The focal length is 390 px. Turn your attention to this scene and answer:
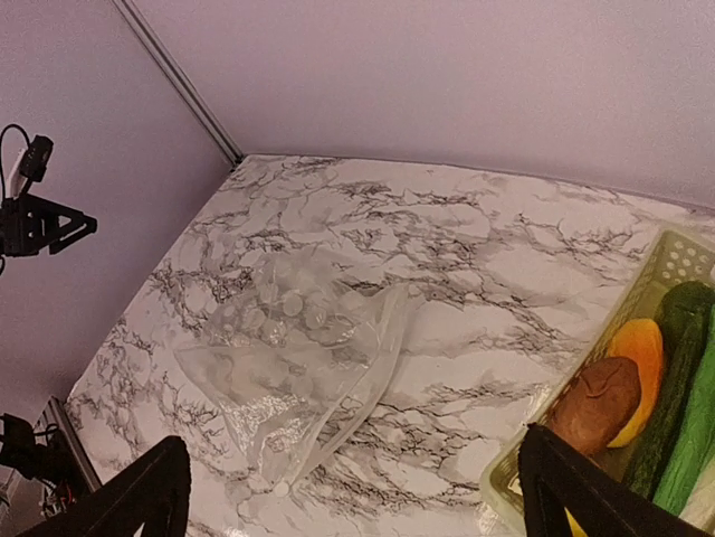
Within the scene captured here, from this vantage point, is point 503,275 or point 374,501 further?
point 503,275

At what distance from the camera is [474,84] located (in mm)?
437

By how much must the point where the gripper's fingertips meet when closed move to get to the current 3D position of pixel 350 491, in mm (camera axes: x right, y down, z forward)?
(1, 172, 245)

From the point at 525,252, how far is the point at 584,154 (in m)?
0.16

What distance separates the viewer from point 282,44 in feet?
1.79

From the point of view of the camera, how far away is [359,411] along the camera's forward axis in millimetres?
391

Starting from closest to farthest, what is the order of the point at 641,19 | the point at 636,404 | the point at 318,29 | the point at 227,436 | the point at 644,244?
the point at 636,404 < the point at 641,19 < the point at 644,244 < the point at 227,436 < the point at 318,29

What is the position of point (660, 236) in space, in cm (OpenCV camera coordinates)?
(28.4, -2.7, 27.0)

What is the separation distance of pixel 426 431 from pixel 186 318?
434 millimetres

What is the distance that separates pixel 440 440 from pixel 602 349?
17.2 cm

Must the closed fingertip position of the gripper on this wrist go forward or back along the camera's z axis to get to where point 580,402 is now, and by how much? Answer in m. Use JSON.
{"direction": "forward", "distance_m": 0.129}

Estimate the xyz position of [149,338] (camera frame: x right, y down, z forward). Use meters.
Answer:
(-0.353, 0.128, 0.614)

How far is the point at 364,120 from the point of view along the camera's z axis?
60.3 centimetres

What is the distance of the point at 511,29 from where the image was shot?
348 mm

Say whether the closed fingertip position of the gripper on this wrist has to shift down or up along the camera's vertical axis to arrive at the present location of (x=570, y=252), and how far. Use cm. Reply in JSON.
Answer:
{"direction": "up", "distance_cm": 6.7}

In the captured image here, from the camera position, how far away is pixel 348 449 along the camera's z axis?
369 mm

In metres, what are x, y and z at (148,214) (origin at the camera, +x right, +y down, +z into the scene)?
(-0.450, -0.116, 0.783)

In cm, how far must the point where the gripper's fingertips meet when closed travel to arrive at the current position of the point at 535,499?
5.3

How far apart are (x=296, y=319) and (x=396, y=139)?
12.82 inches

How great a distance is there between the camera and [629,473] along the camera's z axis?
0.694 feet

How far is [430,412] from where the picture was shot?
0.36 m

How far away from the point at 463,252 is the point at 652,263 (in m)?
0.23

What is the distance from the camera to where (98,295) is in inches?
28.34

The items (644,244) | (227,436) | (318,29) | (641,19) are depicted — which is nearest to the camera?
(641,19)

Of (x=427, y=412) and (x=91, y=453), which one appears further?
(x=91, y=453)

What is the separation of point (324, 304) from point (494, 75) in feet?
1.19
